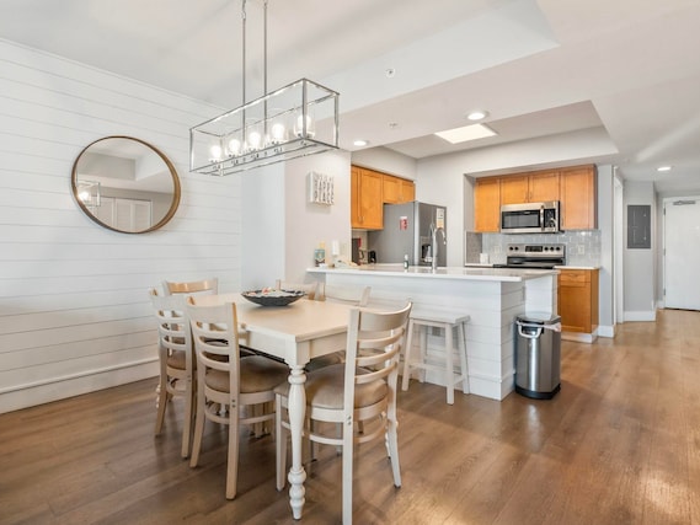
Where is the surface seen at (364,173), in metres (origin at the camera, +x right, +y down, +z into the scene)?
(0.20, -1.17, 5.23)

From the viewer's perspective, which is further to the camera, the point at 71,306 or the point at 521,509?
the point at 71,306

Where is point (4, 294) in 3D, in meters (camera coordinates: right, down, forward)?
(-2.43, 0.23, 2.80)

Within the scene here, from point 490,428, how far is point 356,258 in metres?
3.27

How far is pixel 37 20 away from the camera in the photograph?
2.54m

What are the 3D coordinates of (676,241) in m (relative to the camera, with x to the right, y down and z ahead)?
(6.16, -0.39, 7.38)

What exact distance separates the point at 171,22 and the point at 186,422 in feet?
8.06

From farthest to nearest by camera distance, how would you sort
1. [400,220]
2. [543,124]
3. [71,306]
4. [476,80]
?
[400,220] → [543,124] → [71,306] → [476,80]

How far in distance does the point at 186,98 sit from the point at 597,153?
4551 mm

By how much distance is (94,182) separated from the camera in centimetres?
318

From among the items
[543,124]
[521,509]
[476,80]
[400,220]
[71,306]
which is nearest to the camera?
[521,509]

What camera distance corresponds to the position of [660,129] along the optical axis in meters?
3.62

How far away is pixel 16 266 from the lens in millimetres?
2839

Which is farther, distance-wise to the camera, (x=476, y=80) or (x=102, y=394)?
(x=102, y=394)

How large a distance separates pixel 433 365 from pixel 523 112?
2197 mm

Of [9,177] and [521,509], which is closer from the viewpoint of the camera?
[521,509]

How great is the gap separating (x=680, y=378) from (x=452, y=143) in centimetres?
349

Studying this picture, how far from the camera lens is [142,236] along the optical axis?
3.47 metres

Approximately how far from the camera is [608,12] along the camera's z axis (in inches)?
74.9

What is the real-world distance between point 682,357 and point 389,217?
12.0 feet

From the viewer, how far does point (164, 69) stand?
3193mm

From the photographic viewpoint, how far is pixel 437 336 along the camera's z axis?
3402 millimetres

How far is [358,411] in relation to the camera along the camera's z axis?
5.65 ft
